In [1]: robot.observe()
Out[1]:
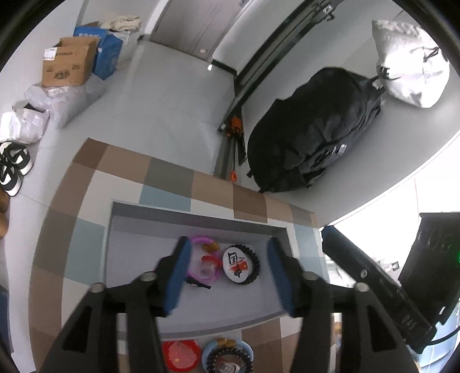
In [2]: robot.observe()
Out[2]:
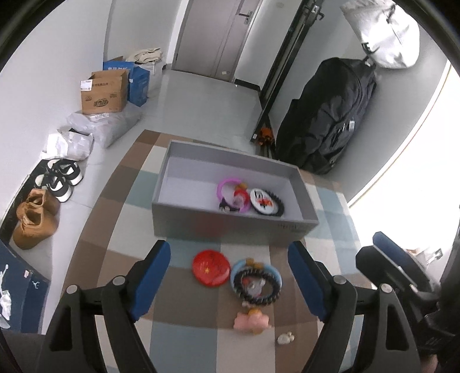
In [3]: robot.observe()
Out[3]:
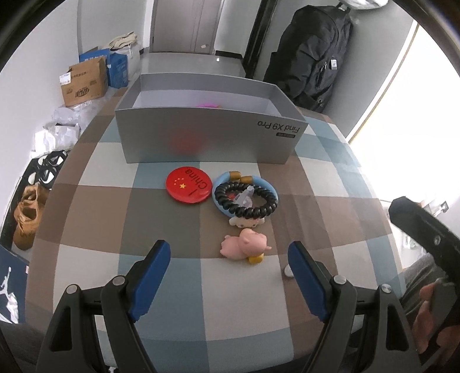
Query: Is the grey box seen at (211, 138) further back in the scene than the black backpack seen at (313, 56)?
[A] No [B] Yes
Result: A
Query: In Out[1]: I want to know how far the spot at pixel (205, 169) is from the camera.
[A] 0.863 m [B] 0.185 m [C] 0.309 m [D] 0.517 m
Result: A
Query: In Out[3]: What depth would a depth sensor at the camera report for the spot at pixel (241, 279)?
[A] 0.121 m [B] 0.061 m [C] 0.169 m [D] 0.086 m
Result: A
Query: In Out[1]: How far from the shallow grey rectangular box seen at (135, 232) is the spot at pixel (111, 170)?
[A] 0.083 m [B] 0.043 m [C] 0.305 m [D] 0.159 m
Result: A
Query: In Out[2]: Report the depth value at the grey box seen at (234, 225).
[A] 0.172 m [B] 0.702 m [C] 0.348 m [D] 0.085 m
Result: A
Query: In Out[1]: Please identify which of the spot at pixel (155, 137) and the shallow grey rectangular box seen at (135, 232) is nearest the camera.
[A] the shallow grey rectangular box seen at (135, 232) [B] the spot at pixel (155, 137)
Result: A
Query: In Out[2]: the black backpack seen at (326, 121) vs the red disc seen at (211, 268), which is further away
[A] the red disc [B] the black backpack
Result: B
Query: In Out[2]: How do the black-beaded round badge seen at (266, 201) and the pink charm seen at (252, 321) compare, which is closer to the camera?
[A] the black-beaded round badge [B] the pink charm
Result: B
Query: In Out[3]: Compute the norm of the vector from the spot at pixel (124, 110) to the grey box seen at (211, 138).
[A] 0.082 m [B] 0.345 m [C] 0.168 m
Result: A
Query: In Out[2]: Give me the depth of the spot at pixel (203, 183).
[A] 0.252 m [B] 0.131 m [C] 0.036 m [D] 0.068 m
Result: A
